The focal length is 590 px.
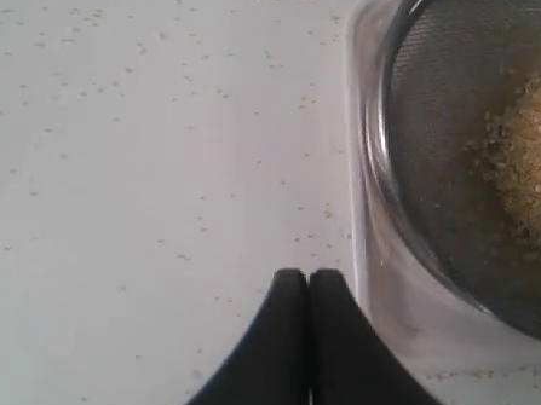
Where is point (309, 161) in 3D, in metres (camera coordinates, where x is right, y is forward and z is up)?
(0.020, 0.305, 0.021)

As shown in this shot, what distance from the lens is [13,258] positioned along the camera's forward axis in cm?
28.4

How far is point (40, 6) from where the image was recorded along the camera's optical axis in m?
0.302

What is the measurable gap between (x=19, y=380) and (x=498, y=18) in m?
0.296

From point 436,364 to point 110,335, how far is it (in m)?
0.154

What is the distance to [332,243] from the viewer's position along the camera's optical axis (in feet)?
0.985

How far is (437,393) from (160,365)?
5.21 inches

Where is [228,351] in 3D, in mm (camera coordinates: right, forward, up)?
(-20, 288, -69)

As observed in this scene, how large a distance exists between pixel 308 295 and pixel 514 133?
9.41 inches

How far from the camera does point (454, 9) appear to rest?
31.2 cm

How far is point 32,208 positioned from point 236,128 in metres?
0.104

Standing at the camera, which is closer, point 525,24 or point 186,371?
point 186,371

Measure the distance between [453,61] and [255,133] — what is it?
0.113 metres

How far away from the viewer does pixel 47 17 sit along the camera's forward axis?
30.1 centimetres

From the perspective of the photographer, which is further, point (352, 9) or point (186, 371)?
point (352, 9)

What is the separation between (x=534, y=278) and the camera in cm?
29.6

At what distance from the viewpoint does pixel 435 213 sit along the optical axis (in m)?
0.298

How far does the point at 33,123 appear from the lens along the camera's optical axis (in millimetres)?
294

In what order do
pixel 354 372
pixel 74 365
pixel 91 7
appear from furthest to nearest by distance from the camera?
pixel 91 7
pixel 74 365
pixel 354 372

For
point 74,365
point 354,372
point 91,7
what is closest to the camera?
point 354,372

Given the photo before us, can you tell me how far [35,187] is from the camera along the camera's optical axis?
290mm

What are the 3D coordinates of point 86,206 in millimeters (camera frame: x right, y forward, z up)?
(-88, 291, -1)
